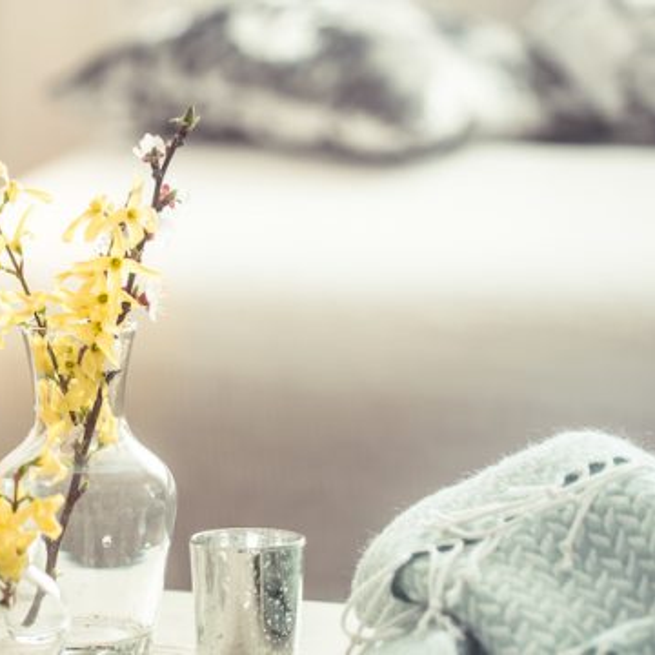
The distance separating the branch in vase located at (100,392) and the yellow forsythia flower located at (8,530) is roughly 0.13 m.
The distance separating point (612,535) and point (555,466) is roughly 0.09 m.
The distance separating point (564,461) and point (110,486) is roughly 0.25 m.
